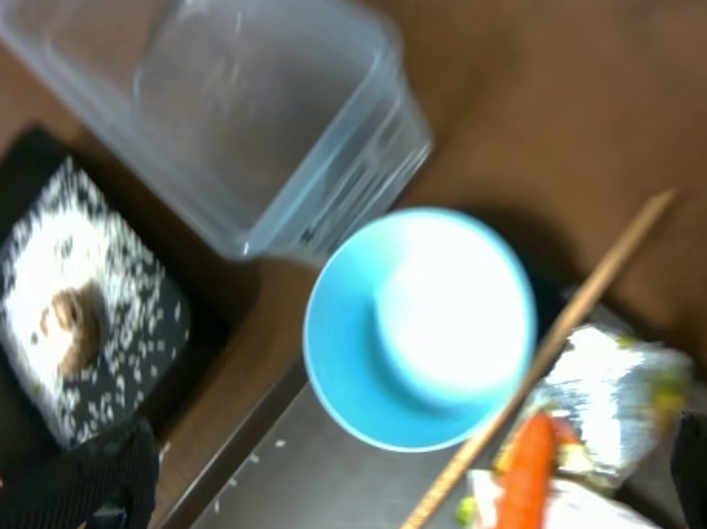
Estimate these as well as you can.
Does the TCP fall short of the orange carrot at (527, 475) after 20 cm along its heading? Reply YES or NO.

NO

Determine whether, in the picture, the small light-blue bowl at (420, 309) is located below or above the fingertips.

above

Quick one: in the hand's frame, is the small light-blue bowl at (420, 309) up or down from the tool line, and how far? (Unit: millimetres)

down by 71 mm

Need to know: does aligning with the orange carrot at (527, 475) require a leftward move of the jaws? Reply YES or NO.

NO

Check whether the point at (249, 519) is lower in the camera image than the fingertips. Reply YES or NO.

YES

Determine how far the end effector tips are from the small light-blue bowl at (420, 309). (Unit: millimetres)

204 mm

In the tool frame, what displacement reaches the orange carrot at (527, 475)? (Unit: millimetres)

right by 52 mm / down by 118 mm / forward by 109 mm

